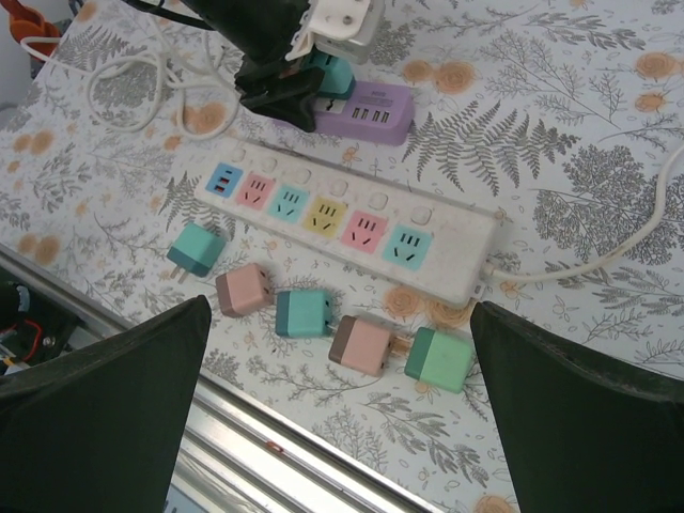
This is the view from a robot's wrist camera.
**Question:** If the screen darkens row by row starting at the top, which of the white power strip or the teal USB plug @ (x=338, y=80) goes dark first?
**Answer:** the teal USB plug

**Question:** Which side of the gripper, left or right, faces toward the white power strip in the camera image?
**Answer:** right

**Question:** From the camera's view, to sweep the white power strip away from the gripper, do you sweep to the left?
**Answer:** no

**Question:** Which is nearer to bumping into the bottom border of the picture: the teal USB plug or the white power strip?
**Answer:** the white power strip

